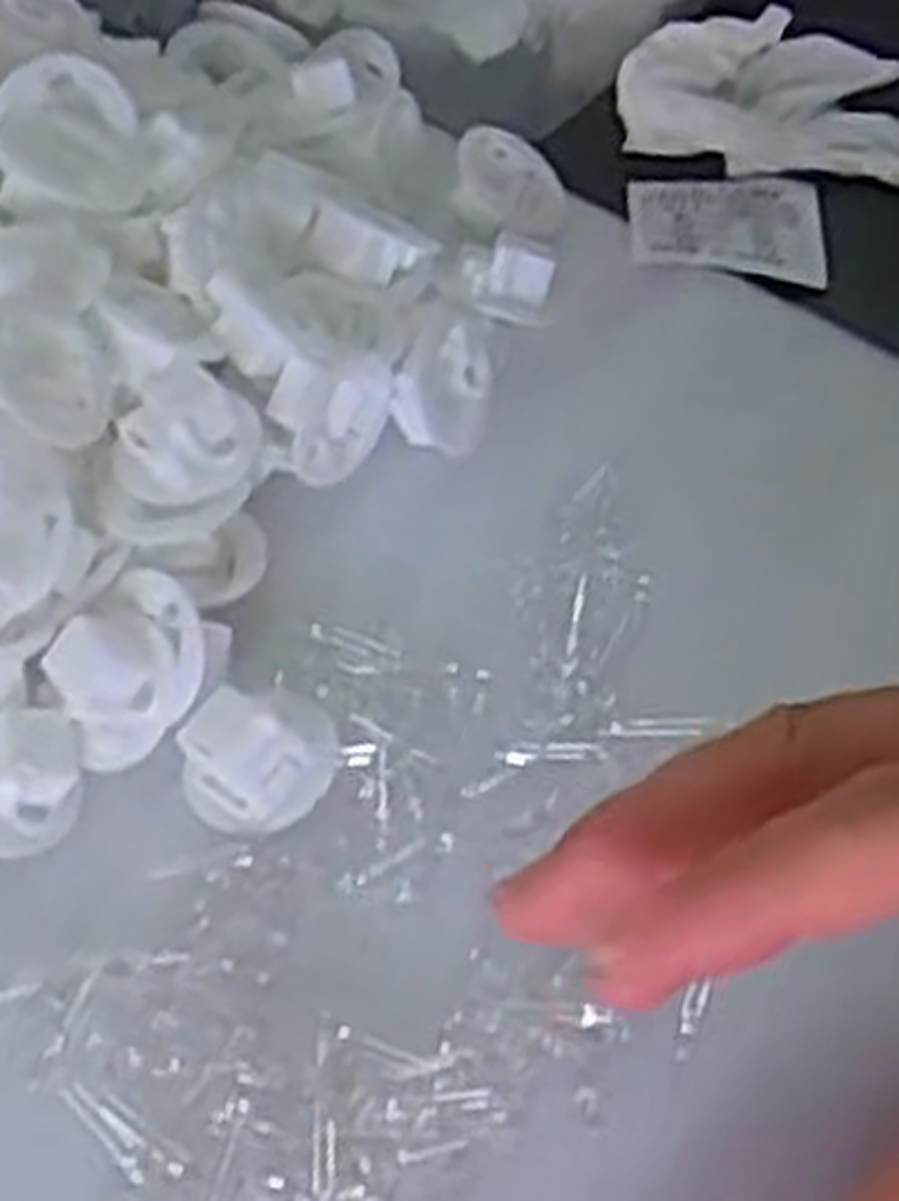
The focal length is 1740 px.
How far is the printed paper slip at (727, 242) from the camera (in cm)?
47.4
